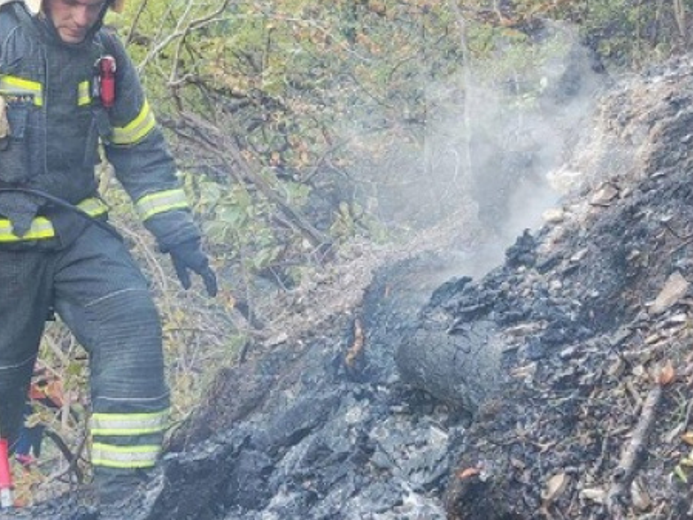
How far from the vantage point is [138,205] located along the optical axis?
480 centimetres

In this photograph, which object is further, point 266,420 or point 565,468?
point 266,420

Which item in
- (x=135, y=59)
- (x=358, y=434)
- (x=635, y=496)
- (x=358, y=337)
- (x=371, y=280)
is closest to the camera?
(x=635, y=496)

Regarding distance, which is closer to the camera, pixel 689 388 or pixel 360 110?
pixel 689 388

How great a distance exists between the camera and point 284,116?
7.93 metres

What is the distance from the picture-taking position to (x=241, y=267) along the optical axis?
753 centimetres

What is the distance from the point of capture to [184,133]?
7.54 m

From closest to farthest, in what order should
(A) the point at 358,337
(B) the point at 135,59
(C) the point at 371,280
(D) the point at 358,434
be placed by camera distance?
(D) the point at 358,434 → (A) the point at 358,337 → (C) the point at 371,280 → (B) the point at 135,59

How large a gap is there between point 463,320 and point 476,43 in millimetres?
3930

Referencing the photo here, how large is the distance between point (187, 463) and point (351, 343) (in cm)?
127

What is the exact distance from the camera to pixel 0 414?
14.7 ft

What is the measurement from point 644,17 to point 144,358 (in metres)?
5.95

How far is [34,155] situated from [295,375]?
6.00 ft

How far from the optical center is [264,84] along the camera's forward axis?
7.41m

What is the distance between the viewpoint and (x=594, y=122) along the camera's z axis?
6094mm

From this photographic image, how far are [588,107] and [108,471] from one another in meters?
4.07

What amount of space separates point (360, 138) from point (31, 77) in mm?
4226

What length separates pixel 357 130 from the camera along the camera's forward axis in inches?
321

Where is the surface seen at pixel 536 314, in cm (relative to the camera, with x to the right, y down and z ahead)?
(71, 20, 396)

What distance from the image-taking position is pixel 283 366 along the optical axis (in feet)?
18.6

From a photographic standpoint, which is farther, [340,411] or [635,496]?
[340,411]

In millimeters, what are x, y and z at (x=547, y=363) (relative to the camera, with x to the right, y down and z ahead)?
(686, 354, 3611)

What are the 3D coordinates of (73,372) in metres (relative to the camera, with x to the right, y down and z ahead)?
(-1.57, 0.65, 5.93)
